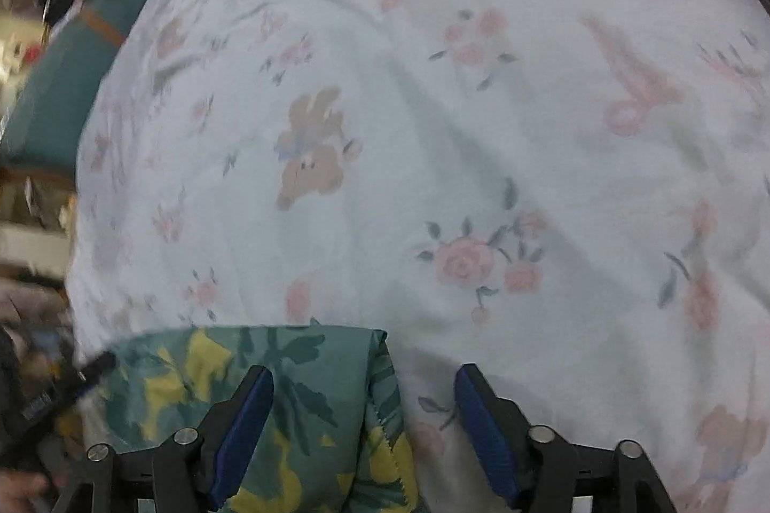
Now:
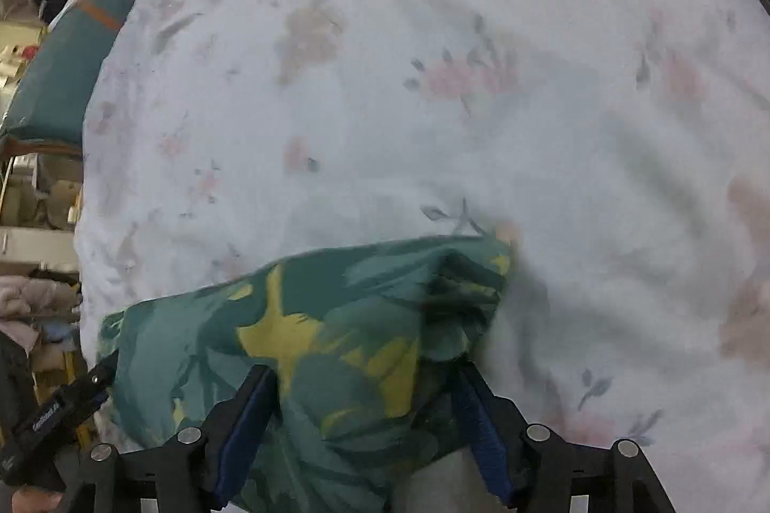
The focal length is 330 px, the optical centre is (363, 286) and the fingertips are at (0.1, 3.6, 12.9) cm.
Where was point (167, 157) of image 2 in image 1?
[162, 239]
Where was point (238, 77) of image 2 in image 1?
[236, 172]
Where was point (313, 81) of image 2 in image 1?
[316, 217]
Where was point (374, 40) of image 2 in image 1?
[388, 181]
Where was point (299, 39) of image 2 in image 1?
[304, 147]
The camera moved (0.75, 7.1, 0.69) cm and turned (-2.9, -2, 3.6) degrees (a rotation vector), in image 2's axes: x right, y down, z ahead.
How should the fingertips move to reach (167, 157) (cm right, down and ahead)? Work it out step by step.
Same point in image 1: (162, 239)
Lens distortion: too large to triangulate
Depth ≈ 23.2 cm
Right of the camera ≈ -17.0 cm
Down from the camera ≈ -11.1 cm
From the fingertips = (right, down, depth) - fingertips = (-17.0, -11.1, 23.2) - (0.1, 3.6, 12.9) = (-17.1, -14.7, 10.3) cm
Would the fingertips close on that exact spot? no
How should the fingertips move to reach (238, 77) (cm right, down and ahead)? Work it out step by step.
Same point in image 1: (236, 172)
Lens distortion: too large to triangulate
Depth ≈ 19.2 cm
Right of the camera ≈ -9.1 cm
Down from the camera ≈ -15.2 cm
From the fingertips = (right, down, depth) - fingertips = (-9.1, -15.2, 19.2) - (0.1, 3.6, 12.9) = (-9.2, -18.8, 6.3) cm
Would the fingertips close on that exact spot? no
